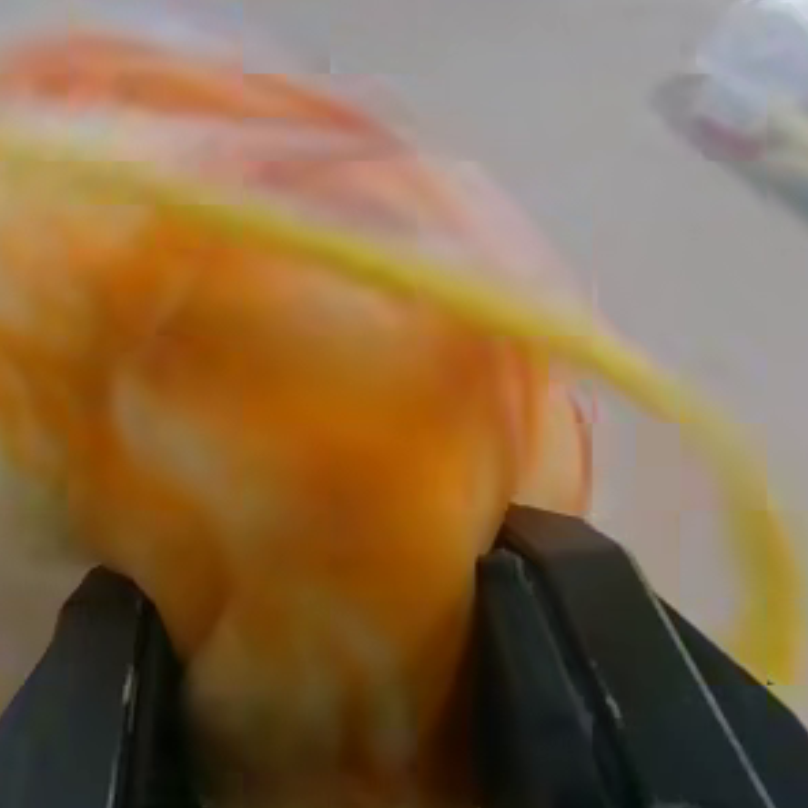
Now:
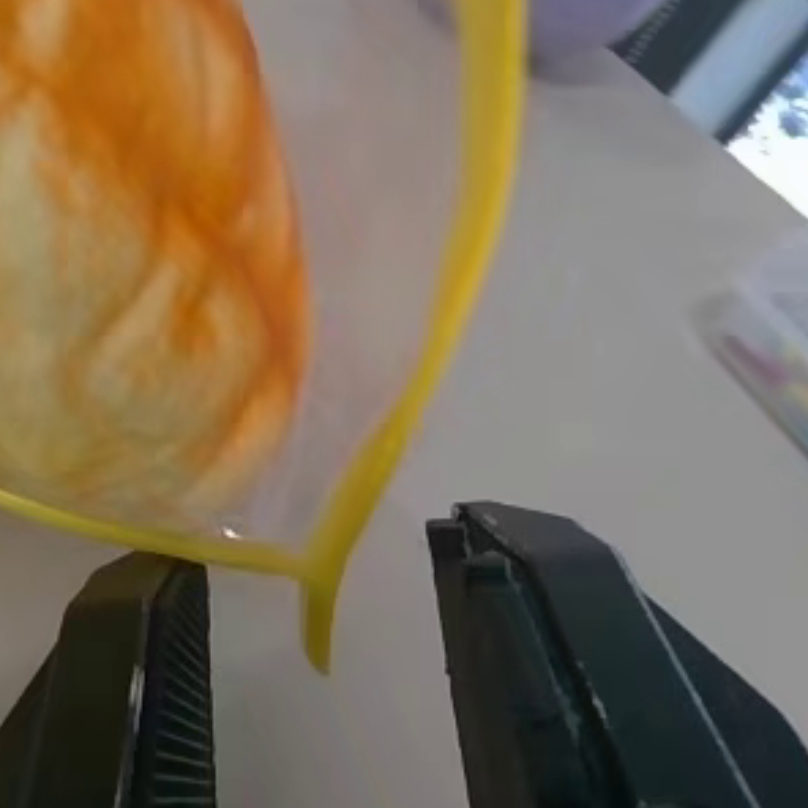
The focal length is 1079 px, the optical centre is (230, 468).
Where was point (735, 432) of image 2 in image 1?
[736, 216]
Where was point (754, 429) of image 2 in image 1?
[752, 208]
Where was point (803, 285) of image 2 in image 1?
[753, 48]
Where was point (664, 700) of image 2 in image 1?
on the gripper
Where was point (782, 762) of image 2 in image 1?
on the gripper
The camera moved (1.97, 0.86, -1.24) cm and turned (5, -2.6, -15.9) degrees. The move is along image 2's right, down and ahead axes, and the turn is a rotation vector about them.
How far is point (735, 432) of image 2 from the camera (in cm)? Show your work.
Match in image 1: (736, 216)
Lens distortion: small
Without the rotation = (736, 216) rotated by (-5, 2.6, 15.9) degrees = (829, 463)
Shift in x = 829 - 735 = 94 px
Pixels from centre = 829 - 230 = 599 px
Depth = (focal length × move right - pixels from centre × move ahead) / shift = (1079 × 1.97 - 599 × (-1.24)) / 94 = (2125.63 - (-742.76)) / 94 = 2868.39 / 94 = 30.5 cm
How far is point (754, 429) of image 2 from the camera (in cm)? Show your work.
Match in image 1: (752, 208)
Lens distortion: small
Without the rotation = (752, 208) rotated by (-5, 2.6, 15.9) degrees = (846, 460)
Shift in x = 846 - 754 = 92 px
Pixels from centre = 846 - 230 = 616 px
Depth = (focal length × move right - pixels from centre × move ahead) / shift = (1079 × 1.97 - 616 × (-1.24)) / 92 = (2125.63 - (-763.84)) / 92 = 2889.47 / 92 = 31.4 cm
